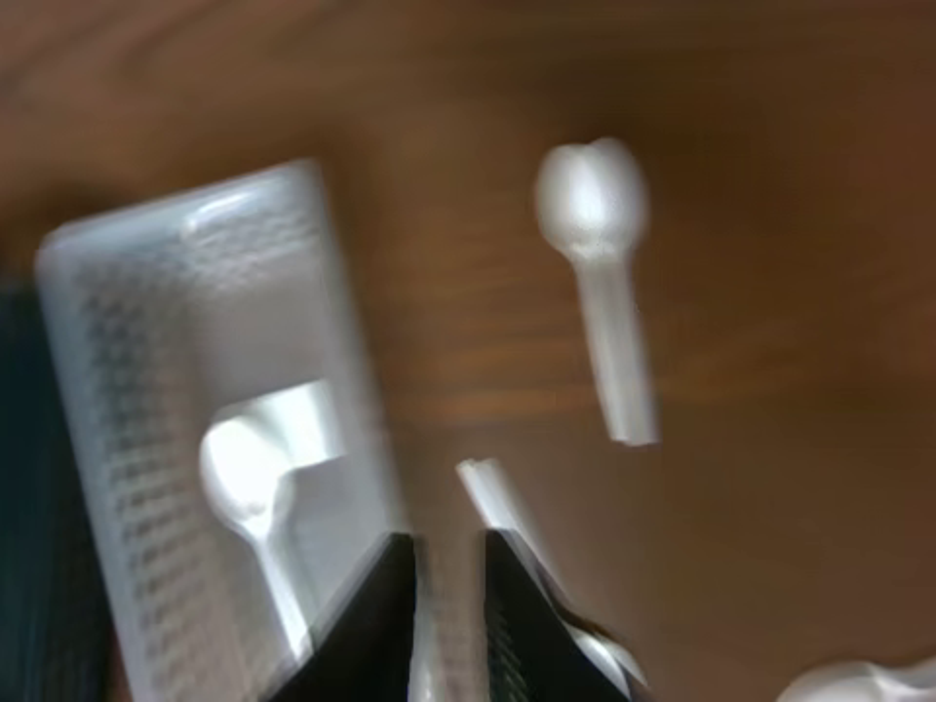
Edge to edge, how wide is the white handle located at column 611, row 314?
3.0 cm.

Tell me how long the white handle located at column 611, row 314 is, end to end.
10.6 cm.

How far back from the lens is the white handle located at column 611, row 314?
36.1 cm.

